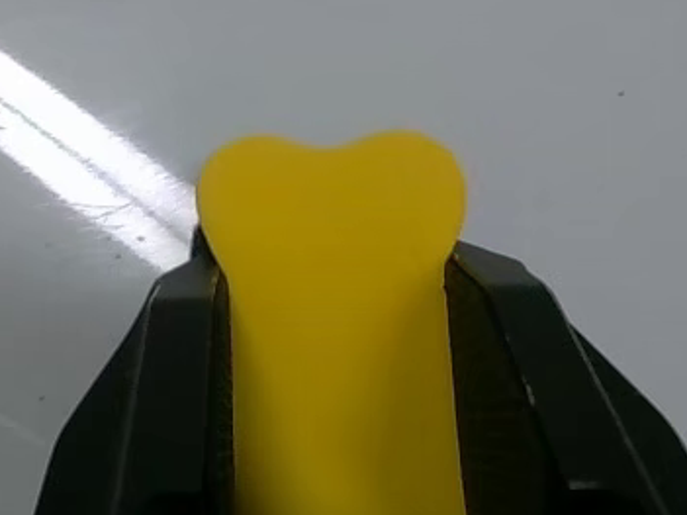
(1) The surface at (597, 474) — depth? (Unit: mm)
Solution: 66
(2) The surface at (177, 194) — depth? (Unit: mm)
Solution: 111
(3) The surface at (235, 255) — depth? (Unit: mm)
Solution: 95
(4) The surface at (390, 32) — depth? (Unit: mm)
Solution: 121
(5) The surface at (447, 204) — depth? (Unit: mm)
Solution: 99
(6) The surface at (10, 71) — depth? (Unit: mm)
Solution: 110
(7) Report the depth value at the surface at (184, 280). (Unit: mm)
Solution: 90
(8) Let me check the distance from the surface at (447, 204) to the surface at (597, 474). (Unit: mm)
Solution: 42
